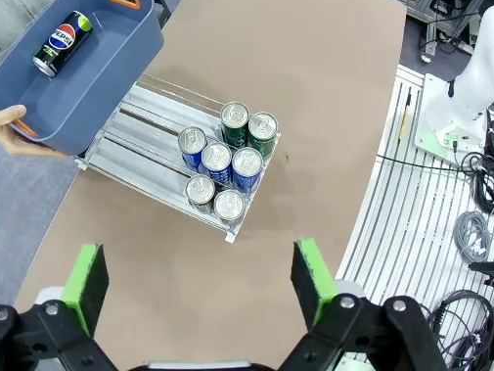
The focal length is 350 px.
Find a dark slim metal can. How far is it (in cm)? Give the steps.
Location: (262, 123)
Edge pixels: (248, 135), (275, 135)
Span in pixels = 275 - 248 = 27 px
Real span ≈ 4.6 cm
Depth = focal length · real span / span in pixels = 350 · 4.6 / 27 = 59.6 cm
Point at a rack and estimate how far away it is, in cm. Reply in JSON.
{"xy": [134, 150], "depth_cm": 76.5}
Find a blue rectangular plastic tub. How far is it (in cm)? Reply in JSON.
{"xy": [127, 9], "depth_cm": 58.9}
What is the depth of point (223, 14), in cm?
87.9
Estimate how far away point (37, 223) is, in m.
1.644
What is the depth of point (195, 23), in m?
0.877
